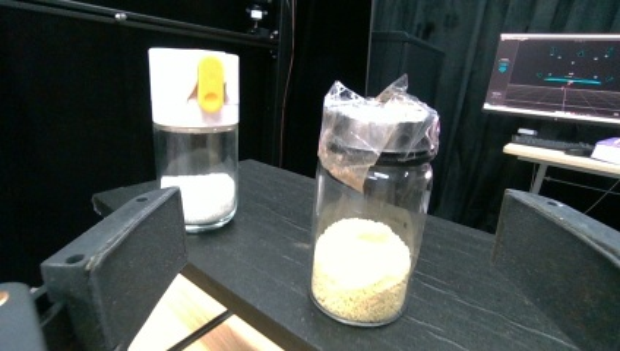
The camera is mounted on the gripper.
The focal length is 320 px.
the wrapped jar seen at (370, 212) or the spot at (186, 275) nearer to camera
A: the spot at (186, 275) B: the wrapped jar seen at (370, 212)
B
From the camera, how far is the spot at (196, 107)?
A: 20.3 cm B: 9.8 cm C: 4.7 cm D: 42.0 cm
A
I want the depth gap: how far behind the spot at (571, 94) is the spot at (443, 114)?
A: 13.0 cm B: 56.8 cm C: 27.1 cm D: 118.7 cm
B
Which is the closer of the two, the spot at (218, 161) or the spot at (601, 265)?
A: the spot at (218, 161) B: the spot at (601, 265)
B
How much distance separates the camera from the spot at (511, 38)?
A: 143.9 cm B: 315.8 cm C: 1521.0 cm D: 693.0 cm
A
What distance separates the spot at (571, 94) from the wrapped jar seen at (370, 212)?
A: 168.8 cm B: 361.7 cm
A
